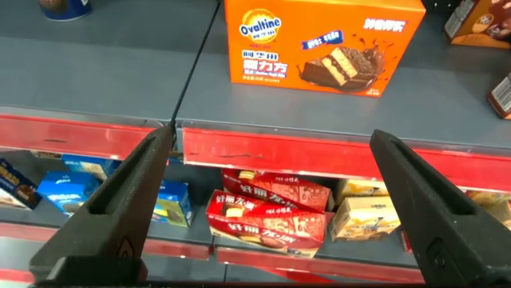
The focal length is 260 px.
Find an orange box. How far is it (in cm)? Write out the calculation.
Position in the image: (325, 45)
Opposite edges: (229, 48), (405, 48)
Span in pixels = 405 - 229 = 176 px
True span ≈ 16.7 cm
Distance from the camera = focal length · true span / span in pixels = 260 · 16.7 / 176 = 24.7 cm
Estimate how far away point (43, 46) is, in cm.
34.8
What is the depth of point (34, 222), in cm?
60.9
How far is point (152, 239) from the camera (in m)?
0.584
